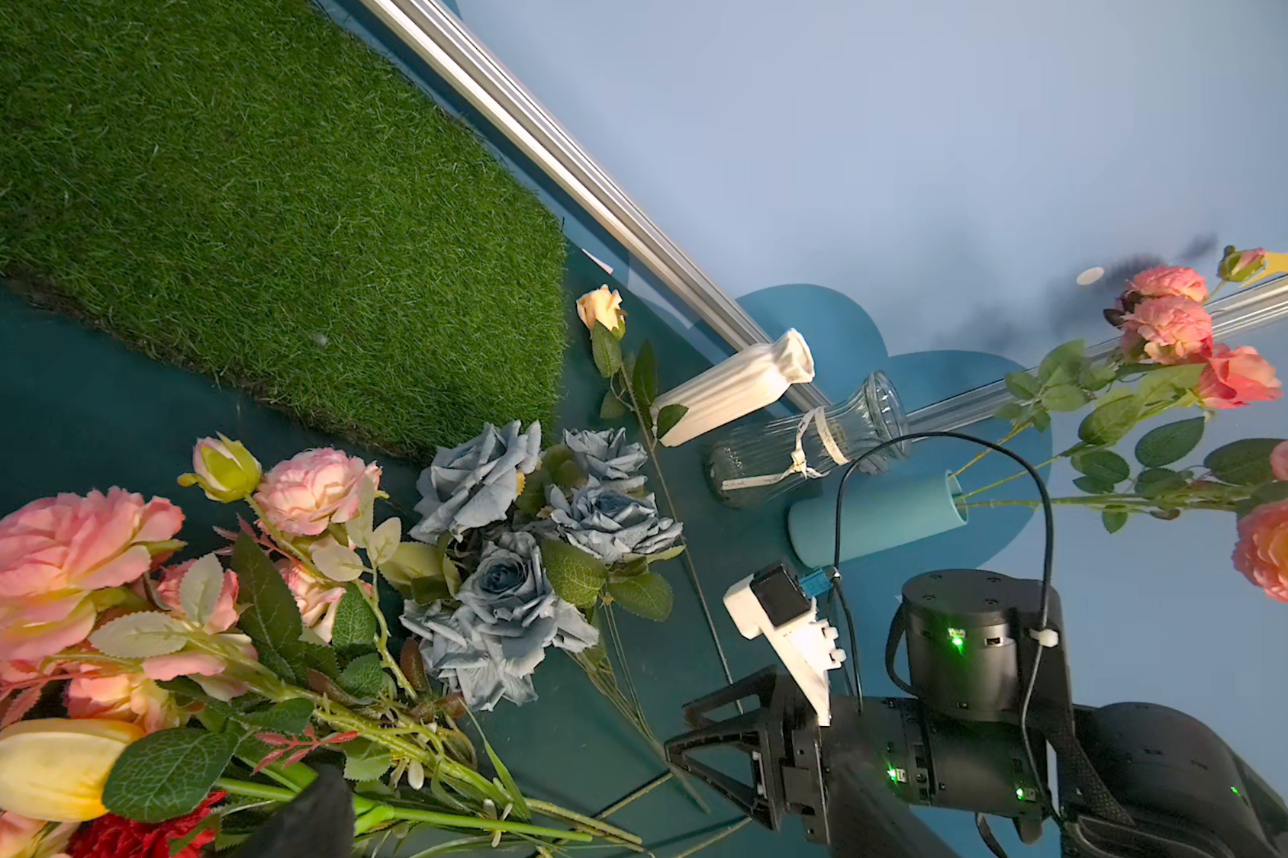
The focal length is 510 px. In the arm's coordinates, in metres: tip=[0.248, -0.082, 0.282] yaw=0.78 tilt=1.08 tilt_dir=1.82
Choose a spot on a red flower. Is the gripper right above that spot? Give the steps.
Red flower: pixel (120, 850)
Going straight down, the gripper lands at: (283, 743)
Offset right in the picture ≈ -0.049 m
Offset up in the picture ≈ -0.033 m
Picture right, in the arm's axes = (cos(yaw), sin(yaw)) = (cos(0.78), sin(0.78)) = (0.711, 0.703)
Picture up, in the arm's axes = (-sin(yaw), cos(yaw)) = (-0.703, 0.711)
Move = offset right × picture right + offset up × picture up = -0.049 × (0.711, 0.703) + (-0.033) × (-0.703, 0.711) = (-0.012, -0.058) m
New position = tip + move = (0.248, -0.082) + (-0.012, -0.058) = (0.236, -0.140) m
Distance to move = √((-0.012)² + (-0.058)²) = 0.059 m
Lined up (within 0.02 m)? 0.059 ≥ 0.02, so no
